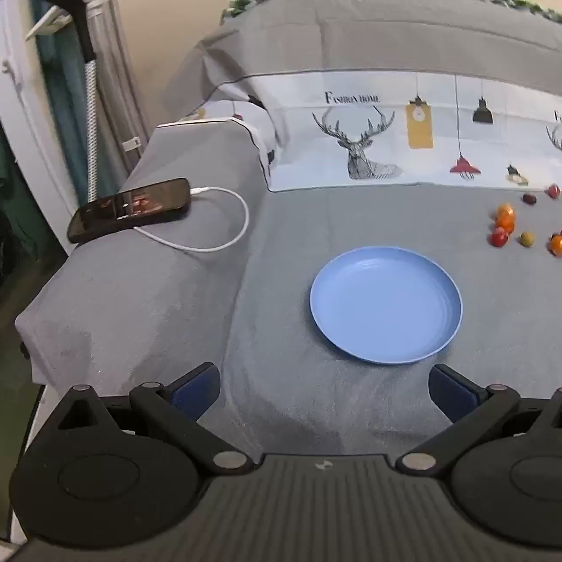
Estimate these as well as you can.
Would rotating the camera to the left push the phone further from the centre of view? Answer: no
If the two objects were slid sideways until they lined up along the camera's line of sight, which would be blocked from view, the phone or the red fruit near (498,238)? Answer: the red fruit
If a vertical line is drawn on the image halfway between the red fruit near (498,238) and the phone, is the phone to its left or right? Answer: left
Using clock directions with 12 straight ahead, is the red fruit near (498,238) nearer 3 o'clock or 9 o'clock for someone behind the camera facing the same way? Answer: 3 o'clock
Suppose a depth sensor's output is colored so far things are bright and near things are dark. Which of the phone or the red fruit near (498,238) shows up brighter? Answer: the red fruit
